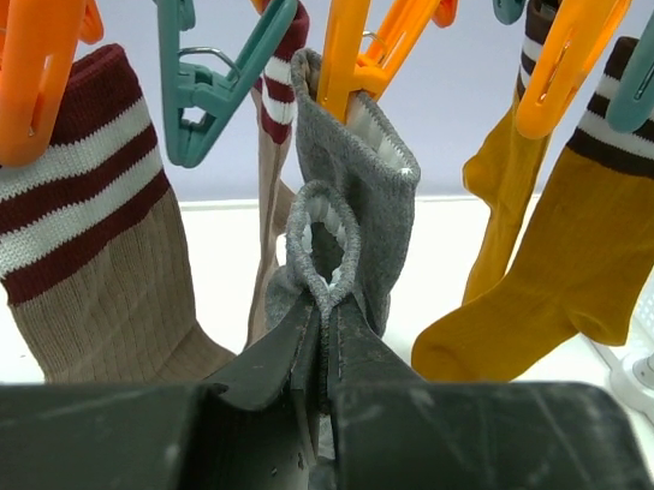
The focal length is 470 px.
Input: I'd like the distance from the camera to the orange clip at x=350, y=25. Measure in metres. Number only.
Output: 0.129
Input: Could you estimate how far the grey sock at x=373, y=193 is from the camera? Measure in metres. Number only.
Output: 0.138
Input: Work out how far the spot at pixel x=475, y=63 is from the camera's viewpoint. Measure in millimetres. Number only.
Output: 567
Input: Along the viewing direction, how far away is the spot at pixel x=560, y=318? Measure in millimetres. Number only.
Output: 316
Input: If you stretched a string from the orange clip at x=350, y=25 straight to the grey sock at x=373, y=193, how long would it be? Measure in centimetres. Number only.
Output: 4.7
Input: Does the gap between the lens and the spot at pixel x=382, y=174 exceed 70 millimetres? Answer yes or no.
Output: yes
